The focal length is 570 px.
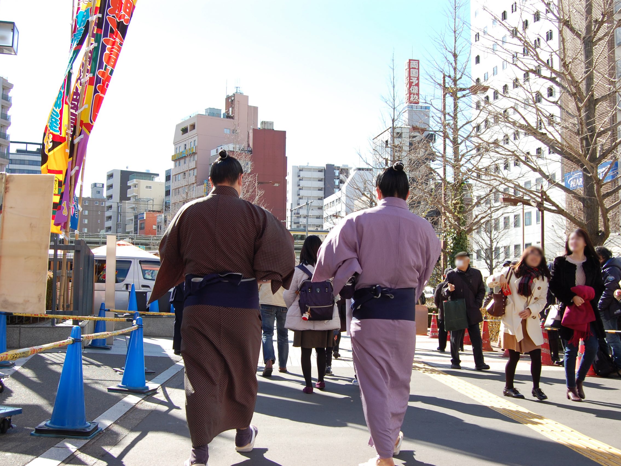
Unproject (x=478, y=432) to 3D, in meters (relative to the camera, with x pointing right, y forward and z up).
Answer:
(1.36, 4.60, -1.62)

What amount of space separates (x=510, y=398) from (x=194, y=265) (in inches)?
163

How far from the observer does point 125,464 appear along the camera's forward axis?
3611 mm

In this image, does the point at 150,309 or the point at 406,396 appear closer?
the point at 406,396

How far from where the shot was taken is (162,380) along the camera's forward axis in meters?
6.64

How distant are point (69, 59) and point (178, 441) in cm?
842

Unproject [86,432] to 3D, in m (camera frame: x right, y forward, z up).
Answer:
(-1.62, 4.08, -1.44)

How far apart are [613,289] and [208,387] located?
22.5ft

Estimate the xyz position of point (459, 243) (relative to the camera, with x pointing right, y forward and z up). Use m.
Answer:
(5.36, 20.38, -0.39)

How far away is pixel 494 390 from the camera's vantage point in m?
6.70

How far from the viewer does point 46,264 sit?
13.6 ft

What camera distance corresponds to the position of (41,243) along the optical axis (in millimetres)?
4080

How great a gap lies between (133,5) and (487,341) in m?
9.81

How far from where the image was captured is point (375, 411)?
3.54 meters

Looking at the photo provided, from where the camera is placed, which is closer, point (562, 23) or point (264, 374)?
point (264, 374)

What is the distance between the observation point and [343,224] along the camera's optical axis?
3838 millimetres

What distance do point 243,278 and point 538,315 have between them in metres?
3.74

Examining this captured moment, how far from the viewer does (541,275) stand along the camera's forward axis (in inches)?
236

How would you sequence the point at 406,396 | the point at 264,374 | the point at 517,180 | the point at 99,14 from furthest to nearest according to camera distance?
the point at 517,180 → the point at 99,14 → the point at 264,374 → the point at 406,396

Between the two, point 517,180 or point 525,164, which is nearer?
point 525,164

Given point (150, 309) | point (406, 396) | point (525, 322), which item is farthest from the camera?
point (150, 309)

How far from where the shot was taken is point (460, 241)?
20.3 m

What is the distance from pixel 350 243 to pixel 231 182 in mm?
909
